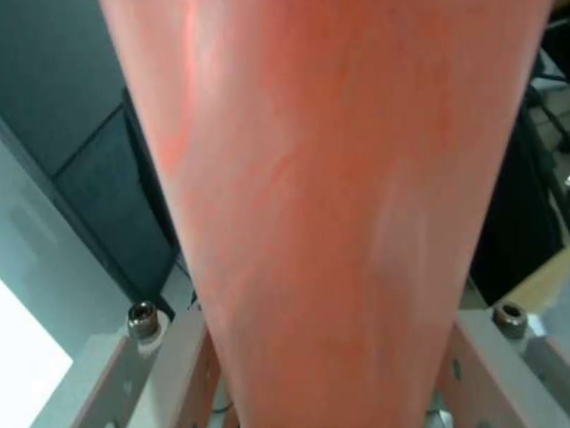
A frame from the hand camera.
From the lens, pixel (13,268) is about 61 centimeters away.
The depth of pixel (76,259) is 74 centimeters.
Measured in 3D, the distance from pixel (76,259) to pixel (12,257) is 13 centimeters.
